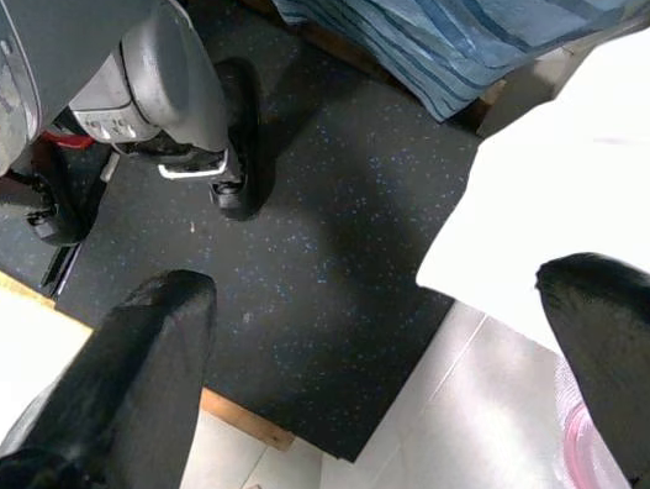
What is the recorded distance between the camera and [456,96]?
1.584ft

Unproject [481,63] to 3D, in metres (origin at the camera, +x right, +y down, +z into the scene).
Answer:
(0.121, -0.139, 0.376)

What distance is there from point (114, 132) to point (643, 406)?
0.32 meters

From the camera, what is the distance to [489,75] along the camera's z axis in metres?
0.40

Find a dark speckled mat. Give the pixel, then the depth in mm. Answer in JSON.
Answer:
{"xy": [311, 254], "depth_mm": 664}

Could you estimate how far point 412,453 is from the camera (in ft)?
1.85

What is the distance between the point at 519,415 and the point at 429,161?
0.33 metres

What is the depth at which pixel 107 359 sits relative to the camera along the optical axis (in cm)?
6.5

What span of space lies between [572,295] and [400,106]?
1.851 ft

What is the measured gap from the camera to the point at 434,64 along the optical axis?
1.411ft

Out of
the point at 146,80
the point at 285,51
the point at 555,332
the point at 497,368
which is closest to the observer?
the point at 555,332

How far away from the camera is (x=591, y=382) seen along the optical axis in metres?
0.09

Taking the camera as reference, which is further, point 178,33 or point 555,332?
point 178,33

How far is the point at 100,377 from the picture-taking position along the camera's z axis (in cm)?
6.2

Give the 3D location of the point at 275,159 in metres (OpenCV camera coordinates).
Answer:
(-0.063, -0.110, 0.646)

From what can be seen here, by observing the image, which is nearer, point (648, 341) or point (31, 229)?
point (648, 341)

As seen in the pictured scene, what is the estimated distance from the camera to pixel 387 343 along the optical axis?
0.68m

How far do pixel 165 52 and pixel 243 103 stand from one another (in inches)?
12.73
